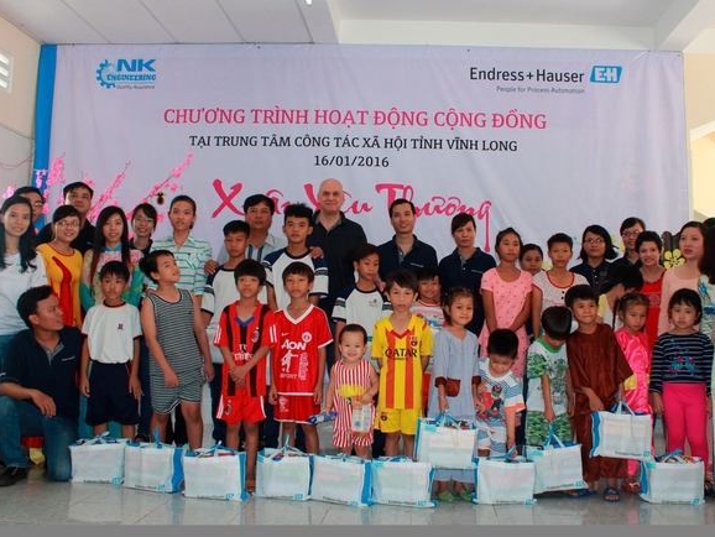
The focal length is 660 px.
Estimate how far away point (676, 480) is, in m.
2.906
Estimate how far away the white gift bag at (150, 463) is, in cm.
301.2
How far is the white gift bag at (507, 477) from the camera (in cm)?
282.4
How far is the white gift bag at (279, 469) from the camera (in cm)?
286.7
